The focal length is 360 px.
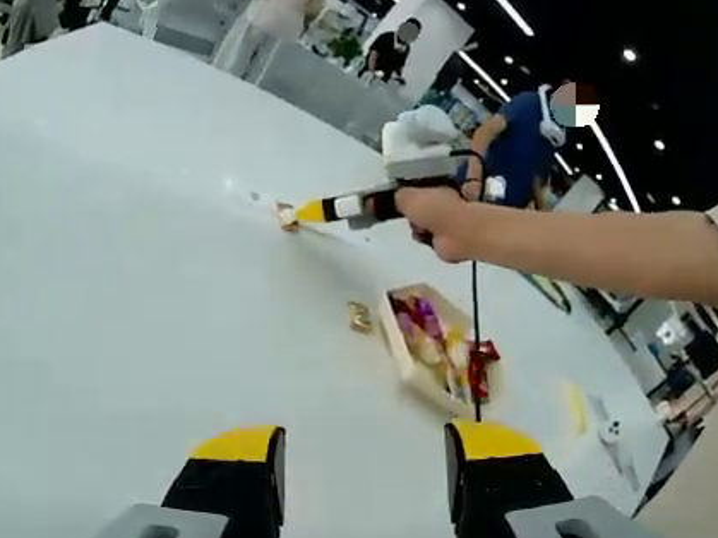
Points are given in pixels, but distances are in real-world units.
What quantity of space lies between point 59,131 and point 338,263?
0.403m

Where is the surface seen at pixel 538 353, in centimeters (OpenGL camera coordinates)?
(38.8, -18.6, -70.4)

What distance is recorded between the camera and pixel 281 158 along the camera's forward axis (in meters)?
0.621

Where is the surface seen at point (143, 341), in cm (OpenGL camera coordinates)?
(-15.6, -5.4, -22.6)

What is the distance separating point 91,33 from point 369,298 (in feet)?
2.762

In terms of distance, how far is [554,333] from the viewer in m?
0.906

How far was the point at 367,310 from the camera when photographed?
429mm

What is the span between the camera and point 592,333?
1.310m

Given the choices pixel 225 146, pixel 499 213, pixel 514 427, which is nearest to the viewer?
pixel 499 213

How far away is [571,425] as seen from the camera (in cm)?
55.3

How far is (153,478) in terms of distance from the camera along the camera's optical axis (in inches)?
6.43

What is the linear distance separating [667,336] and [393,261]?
18.752 ft

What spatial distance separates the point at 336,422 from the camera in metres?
0.286

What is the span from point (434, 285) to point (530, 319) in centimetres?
39.1

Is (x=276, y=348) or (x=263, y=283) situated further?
(x=263, y=283)

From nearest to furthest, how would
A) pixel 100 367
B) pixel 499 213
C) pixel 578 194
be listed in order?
pixel 100 367 → pixel 499 213 → pixel 578 194

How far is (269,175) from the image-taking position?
54.1 cm

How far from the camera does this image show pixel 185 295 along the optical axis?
11.14 inches

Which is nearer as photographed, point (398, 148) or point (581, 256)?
point (581, 256)

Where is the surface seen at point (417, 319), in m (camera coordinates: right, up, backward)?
(0.075, -0.065, -0.460)

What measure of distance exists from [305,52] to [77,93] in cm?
79.4

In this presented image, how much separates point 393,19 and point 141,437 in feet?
19.541

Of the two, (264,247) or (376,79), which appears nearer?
(264,247)
